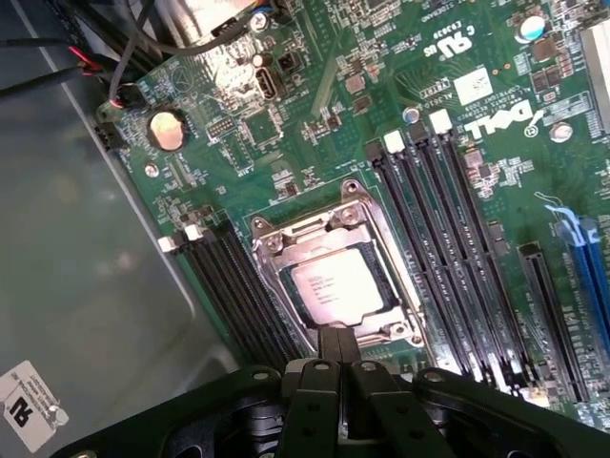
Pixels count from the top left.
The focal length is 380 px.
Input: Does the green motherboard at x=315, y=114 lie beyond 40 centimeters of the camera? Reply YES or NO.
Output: NO
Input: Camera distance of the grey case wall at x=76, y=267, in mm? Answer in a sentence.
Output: Looking through the camera, the grey case wall at x=76, y=267 is about 175 millimeters away.
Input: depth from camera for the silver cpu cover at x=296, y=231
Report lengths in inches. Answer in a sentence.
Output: Relative to the camera, the silver cpu cover at x=296, y=231 sits at a depth of 7.8 inches.
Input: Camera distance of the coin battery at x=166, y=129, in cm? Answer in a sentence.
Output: The camera is separated from the coin battery at x=166, y=129 by 19.7 centimeters.
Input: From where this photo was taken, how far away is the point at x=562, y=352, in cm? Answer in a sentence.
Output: From the viewpoint of this photo, the point at x=562, y=352 is 18.9 centimeters away.
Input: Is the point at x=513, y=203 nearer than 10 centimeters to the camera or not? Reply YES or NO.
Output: NO
